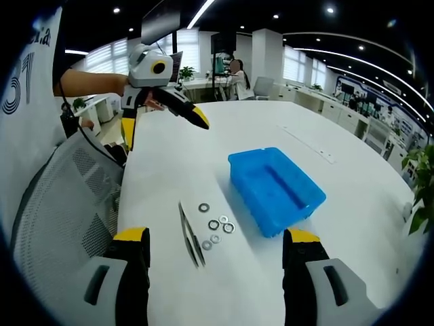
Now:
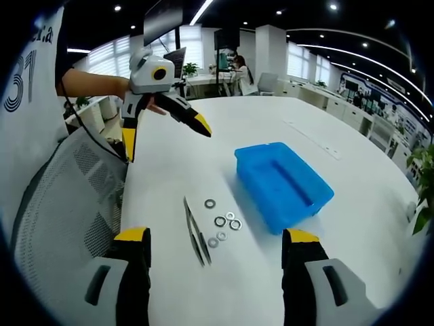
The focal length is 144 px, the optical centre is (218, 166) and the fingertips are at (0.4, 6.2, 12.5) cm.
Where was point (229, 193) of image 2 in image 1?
[223, 198]
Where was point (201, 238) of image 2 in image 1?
[195, 240]
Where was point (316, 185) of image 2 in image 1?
[309, 189]
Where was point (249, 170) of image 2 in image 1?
[243, 175]
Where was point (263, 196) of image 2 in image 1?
[255, 200]
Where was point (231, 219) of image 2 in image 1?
[225, 222]
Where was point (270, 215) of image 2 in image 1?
[262, 219]
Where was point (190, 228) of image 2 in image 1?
[185, 231]
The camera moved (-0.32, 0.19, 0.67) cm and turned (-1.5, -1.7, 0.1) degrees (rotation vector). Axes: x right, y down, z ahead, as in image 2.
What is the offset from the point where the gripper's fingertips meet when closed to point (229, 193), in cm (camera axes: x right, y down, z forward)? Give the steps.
Same point in image 1: (223, 198)
Lens distortion: small
Corrected for the turn = (223, 198) rotated by (1.5, 1.7, -0.1) degrees = (227, 194)
Parallax in x = 227 - 229 = -2 px, too small to triangulate
Depth: about 25.7 cm
Right of the camera: about 2.1 cm
Down from the camera: about 5.0 cm
From the fingertips = (right, down, depth) - fingertips = (2.1, 5.0, 25.7) - (0.4, 6.2, 12.5) = (1.7, -1.2, 13.2) cm
Would closing now pinch that exact spot? no
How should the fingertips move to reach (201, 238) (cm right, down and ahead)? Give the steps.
Same point in image 1: (195, 240)
Lens distortion: small
Corrected for the turn = (195, 240) rotated by (1.5, 1.7, -0.1) degrees = (200, 235)
Parallax in y = 235 - 238 = -3 px, too small to triangulate
Depth: about 19.0 cm
Right of the camera: about -2.5 cm
Down from the camera: about 10.5 cm
From the fingertips = (right, down, depth) - fingertips = (-2.5, 10.5, 19.0) - (0.4, 6.2, 12.5) = (-2.9, 4.3, 6.5) cm
Would closing now pinch that exact spot? no
